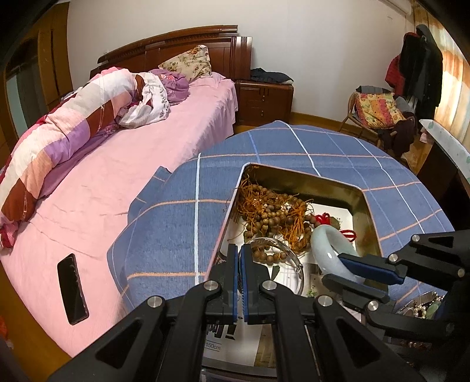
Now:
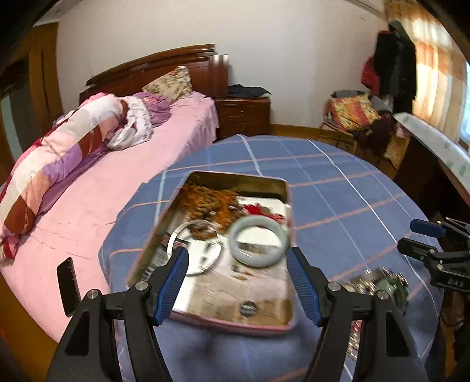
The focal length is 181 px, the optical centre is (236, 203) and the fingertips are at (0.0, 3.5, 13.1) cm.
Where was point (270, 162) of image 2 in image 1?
[323, 159]
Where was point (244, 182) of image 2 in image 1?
[306, 183]
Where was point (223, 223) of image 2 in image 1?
[293, 239]
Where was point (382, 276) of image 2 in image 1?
[432, 300]
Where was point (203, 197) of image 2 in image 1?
[262, 201]
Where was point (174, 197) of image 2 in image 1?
[232, 202]
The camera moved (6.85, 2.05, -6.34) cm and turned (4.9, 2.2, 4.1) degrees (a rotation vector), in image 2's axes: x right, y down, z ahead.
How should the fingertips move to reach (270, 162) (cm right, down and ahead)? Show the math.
Same point in image 1: (323, 159)
Lens distortion: too large to triangulate
Estimated depth ≈ 36.1 cm
Right of the camera = (x − centre x) × depth ÷ focal length = (270 − 236) × 36.1 ÷ 181 = 6.8 cm
Down from the camera = (y − centre y) × depth ÷ focal length = (162 − 203) × 36.1 ÷ 181 = -8.2 cm
Offset = (right, down, depth) − fingertips = (6.8, -8.2, 36.1) − (0.0, 3.5, 13.1) = (6.8, -11.7, 23.0) cm
Is that point where the fingertips would close? no
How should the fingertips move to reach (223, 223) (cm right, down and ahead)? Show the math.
Same point in image 1: (293, 239)
Lens distortion: small
With the camera's turn undone = (293, 239) rotated by (-4.9, -2.2, -4.1) degrees = (289, 251)
Shift in x = 289 − 223 = 66 px
Pixels from centre = 289 − 236 = 53 px
Depth = (focal length × move right − pixels from centre × move ahead) ÷ shift = (181 × 6.85 − 53 × (-6.34)) ÷ 66 = (1239.85 − (-336.02)) ÷ 66 = 1575.87 ÷ 66 = 23.9 cm
Right of the camera = (x − centre x) × depth ÷ focal length = (223 − 236) × 23.9 ÷ 181 = -1.7 cm
Down from the camera = (y − centre y) × depth ÷ focal length = (223 − 203) × 23.9 ÷ 181 = 2.6 cm
Offset = (right, down, depth) − fingertips = (-1.7, 2.6, 23.9) − (0.0, 3.5, 13.1) = (-1.7, -0.9, 10.8) cm
Is that point where the fingertips would close? no
